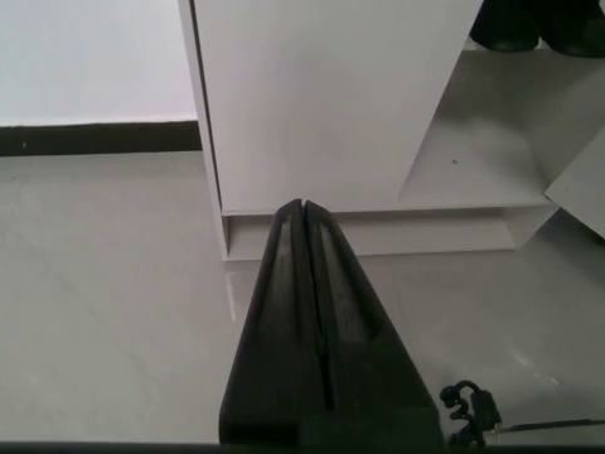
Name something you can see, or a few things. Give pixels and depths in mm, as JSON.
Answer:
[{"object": "floor", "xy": [58, 290], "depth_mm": 506}]

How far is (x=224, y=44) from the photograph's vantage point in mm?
305

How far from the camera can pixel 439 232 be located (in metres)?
0.607

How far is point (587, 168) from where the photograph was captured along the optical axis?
17.91 inches

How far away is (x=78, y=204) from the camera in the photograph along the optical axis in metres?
0.576

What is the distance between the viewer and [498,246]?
0.608 metres

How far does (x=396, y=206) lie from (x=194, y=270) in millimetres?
274

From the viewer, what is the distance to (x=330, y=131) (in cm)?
39.3

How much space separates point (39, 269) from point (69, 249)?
45 millimetres

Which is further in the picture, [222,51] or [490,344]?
[490,344]

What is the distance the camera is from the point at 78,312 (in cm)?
49.4

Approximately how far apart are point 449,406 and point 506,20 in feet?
1.327

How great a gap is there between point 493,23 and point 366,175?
178 millimetres

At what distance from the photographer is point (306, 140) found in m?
0.397

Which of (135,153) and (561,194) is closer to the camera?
(561,194)

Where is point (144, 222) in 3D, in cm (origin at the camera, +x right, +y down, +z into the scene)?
(-23.0, -0.7, 57.3)

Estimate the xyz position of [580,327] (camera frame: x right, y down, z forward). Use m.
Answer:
(0.363, 0.132, 0.564)

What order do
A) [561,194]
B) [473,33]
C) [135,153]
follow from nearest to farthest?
[473,33] → [561,194] → [135,153]
